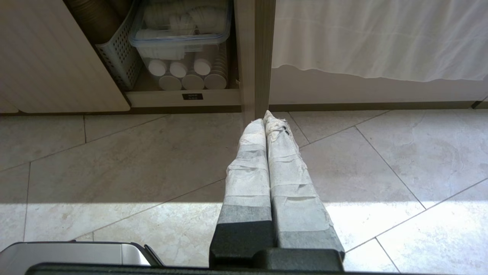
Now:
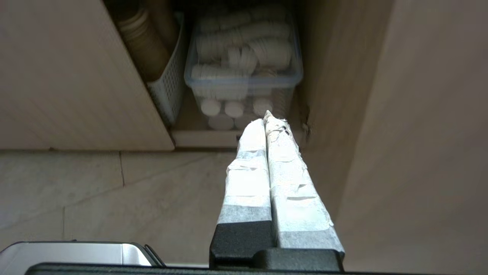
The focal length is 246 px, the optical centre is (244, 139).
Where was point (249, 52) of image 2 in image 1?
[188, 18]
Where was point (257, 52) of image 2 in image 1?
[194, 18]
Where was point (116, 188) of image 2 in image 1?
[78, 145]
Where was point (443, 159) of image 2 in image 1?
[245, 43]
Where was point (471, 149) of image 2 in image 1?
[245, 26]
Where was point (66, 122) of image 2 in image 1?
[28, 82]
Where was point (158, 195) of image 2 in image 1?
[115, 149]
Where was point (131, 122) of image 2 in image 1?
[86, 81]
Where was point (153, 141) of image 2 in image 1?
[109, 101]
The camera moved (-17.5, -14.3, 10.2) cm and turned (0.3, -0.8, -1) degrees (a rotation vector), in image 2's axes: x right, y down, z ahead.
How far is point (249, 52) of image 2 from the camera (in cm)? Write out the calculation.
In image 1: (188, 18)
Lens distortion: small
Without the rotation = (188, 18) rotated by (-0.3, 0.8, 1) degrees = (194, 19)
Disparity in x = 194 - 249 = -55 px
Pixels from centre = 194 - 244 = -50 px
Depth = (focal length × move right - pixels from centre × move ahead) / disparity = (246 × (-17.5) - (-50) × 10.2) / (-55) = (-4305 - (-510)) / (-55) = -3795 / (-55) = 69.0 cm
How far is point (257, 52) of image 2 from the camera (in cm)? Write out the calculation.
In image 1: (194, 18)
Lens distortion: small
Without the rotation = (194, 18) rotated by (-0.3, 0.8, 1) degrees = (200, 19)
Disparity in x = 200 - 257 = -57 px
Pixels from centre = 200 - 244 = -44 px
Depth = (focal length × move right - pixels from centre × move ahead) / disparity = (246 × (-17.5) - (-44) × 10.2) / (-57) = (-4305 - (-448.8)) / (-57) = -3856.2 / (-57) = 67.7 cm
